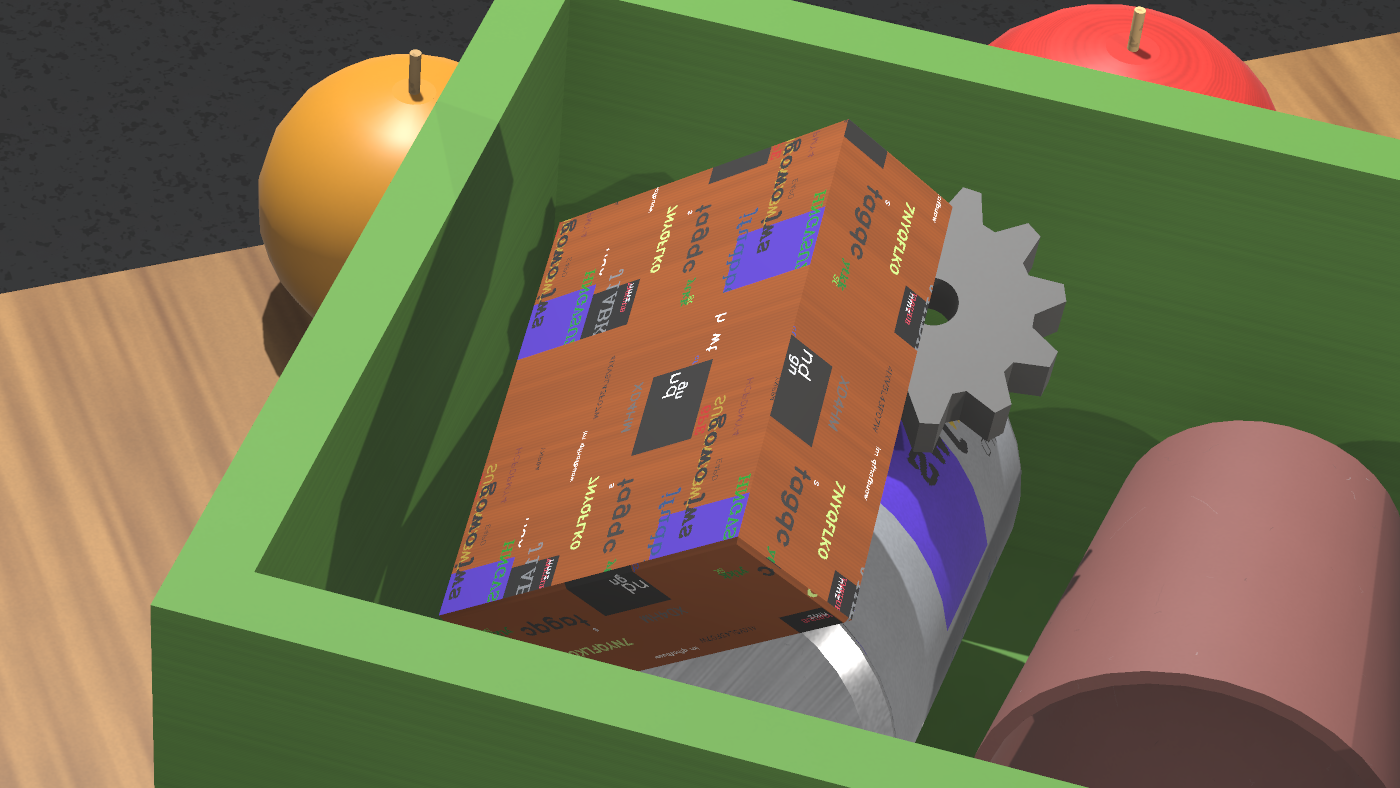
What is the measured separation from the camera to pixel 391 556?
70.7 centimetres

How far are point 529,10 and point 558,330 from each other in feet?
0.311

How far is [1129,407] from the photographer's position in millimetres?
769

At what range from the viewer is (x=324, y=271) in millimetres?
806

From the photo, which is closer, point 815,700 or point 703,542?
point 703,542

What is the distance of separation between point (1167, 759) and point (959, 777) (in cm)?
16.2

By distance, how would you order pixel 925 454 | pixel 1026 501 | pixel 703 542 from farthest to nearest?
pixel 1026 501, pixel 925 454, pixel 703 542

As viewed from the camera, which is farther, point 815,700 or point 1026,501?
point 1026,501

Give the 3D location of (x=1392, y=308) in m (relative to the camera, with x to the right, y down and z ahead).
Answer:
(0.135, -0.017, 0.736)

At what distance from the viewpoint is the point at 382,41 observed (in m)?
2.369

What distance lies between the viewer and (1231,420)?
0.764 meters

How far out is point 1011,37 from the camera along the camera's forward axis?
2.730ft

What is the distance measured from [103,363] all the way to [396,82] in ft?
0.297

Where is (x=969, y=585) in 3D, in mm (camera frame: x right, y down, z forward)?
(51, 36, 717)

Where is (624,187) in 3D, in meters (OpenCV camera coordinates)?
(-0.015, -0.042, 0.769)

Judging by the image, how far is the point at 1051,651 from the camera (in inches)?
27.18

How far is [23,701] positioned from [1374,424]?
274 mm

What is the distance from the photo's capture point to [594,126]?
761 mm

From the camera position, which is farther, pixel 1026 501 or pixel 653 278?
pixel 1026 501

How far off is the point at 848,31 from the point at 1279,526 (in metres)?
0.128

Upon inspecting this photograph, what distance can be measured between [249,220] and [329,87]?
1422 mm

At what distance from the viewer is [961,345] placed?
0.700 m

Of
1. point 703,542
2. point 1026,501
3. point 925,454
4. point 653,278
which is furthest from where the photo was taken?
point 1026,501
